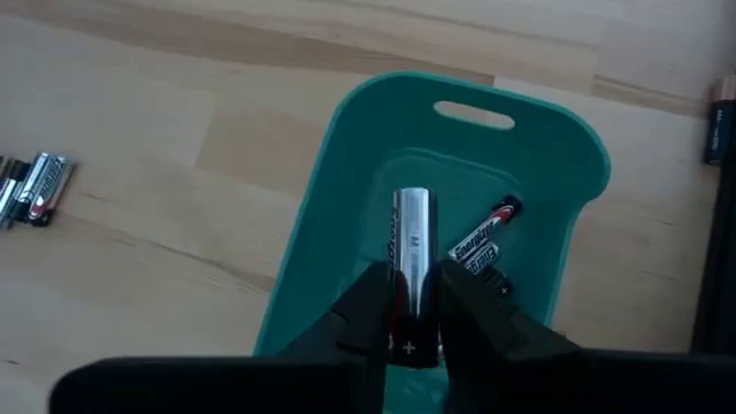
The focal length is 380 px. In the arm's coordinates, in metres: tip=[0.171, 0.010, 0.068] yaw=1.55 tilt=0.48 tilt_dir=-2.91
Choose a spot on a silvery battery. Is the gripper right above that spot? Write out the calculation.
Silvery battery: pixel (411, 259)
Spot straight below the gripper: (407, 272)
Error right in the picture ≈ 0.001 m
Error up in the picture ≈ 0.004 m
Picture right, in the arm's axes = (cos(yaw), sin(yaw)) = (cos(1.55), sin(1.55)) = (0.021, 1.000)
Picture up, in the arm's axes = (-sin(yaw), cos(yaw)) = (-1.000, 0.021)
Move = error right · picture right + error up · picture up = 0.001 · (0.021, 1.000) + 0.004 · (-1.000, 0.021) = (-0.004, 0.001) m
New position = tip + move = (0.171, 0.010) + (-0.004, 0.001) = (0.167, 0.011) m
Length of the move = √((-0.004)² + 0.001²) = 0.004 m
Lined up (within 0.02 m)? 0.004 < 0.02, so yes
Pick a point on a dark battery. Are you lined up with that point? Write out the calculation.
Dark battery: pixel (483, 239)
Spot straight below the gripper: (407, 272)
Error right in the picture ≈ 0.034 m
Error up in the picture ≈ 0.012 m
Picture right, in the arm's axes = (cos(yaw), sin(yaw)) = (cos(1.55), sin(1.55)) = (0.021, 1.000)
Picture up, in the arm's axes = (-sin(yaw), cos(yaw)) = (-1.000, 0.021)
Move = error right · picture right + error up · picture up = 0.034 · (0.021, 1.000) + 0.012 · (-1.000, 0.021) = (-0.011, 0.034) m
New position = tip + move = (0.171, 0.010) + (-0.011, 0.034) = (0.160, 0.044) m
Length of the move = √((-0.011)² + 0.034²) = 0.036 m
Lined up (within 0.02 m)? 0.036 ≥ 0.02, so no
